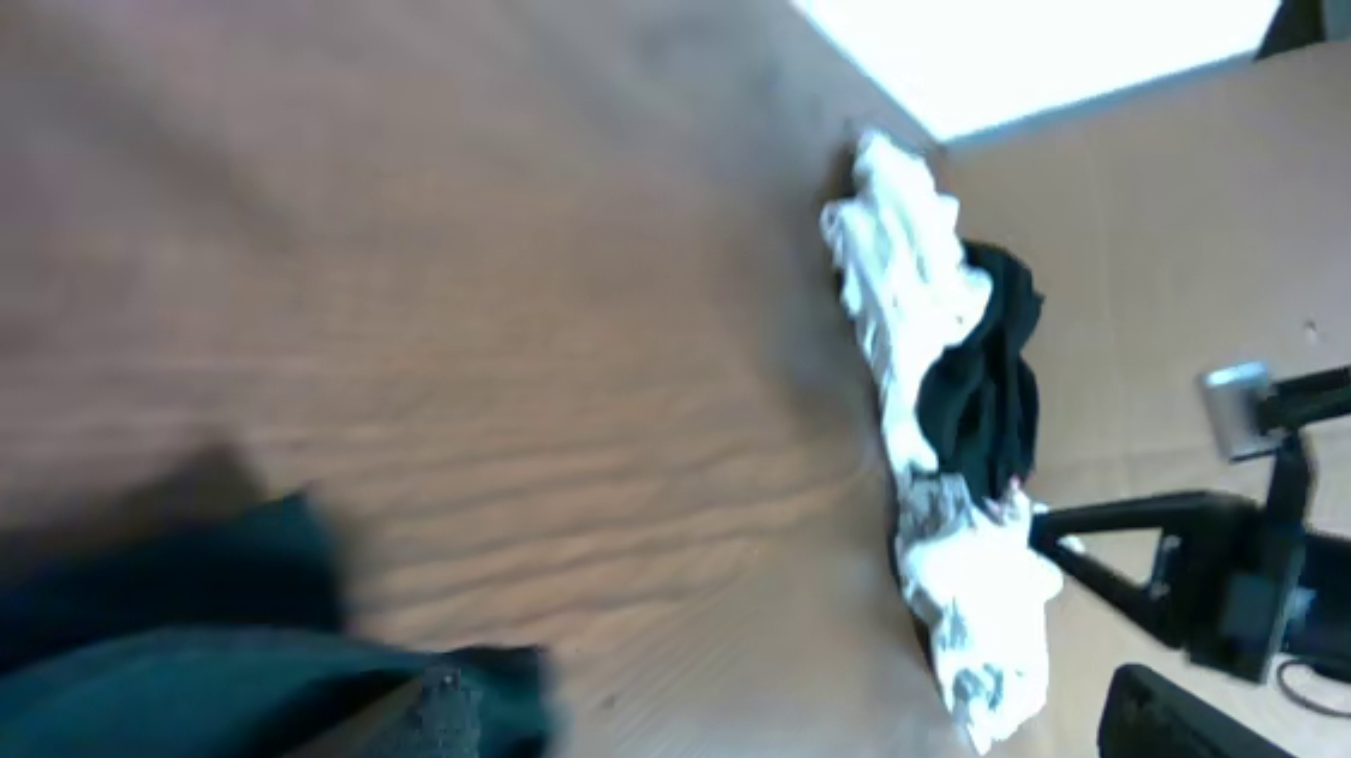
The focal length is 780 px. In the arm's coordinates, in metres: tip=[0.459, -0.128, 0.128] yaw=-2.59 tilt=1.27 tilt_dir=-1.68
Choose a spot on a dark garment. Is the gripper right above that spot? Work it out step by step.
Dark garment: at (188, 672)
Going straight down, the gripper lands at: (265, 718)
Offset right in the picture: about -0.017 m
Offset up in the picture: about 0.006 m
Picture right, in the arm's axes = (cos(yaw), sin(yaw)) = (cos(-2.59), sin(-2.59)) = (-0.852, -0.524)
Picture up, in the arm's axes = (-sin(yaw), cos(yaw)) = (0.524, -0.852)
Move = offset right * picture right + offset up * picture up = -0.017 * (-0.852, -0.524) + 0.006 * (0.524, -0.852) = (0.018, 0.004) m
Target = tip + move = (0.459, -0.128) + (0.018, 0.004) = (0.477, -0.124) m
Length of the move = sqrt(0.018^2 + 0.004^2) = 0.018 m
Lined up (within 0.02 m)? 0.018 < 0.02, so yes
